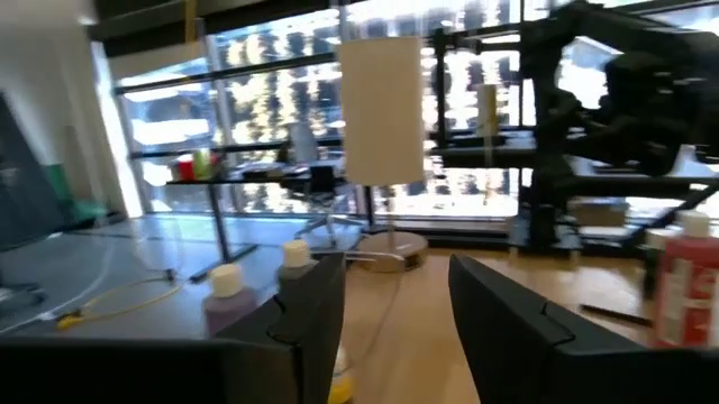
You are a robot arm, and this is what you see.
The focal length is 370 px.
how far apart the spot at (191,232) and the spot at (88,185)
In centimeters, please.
Roughly 158.4 centimeters.
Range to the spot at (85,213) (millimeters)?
4306 millimeters, roughly.
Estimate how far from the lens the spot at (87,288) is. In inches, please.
Around 107.7 inches.
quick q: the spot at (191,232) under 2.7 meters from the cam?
nope
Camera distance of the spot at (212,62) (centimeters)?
I'd estimate 376.8 centimeters.
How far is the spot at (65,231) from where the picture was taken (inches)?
It's 166.3 inches away.
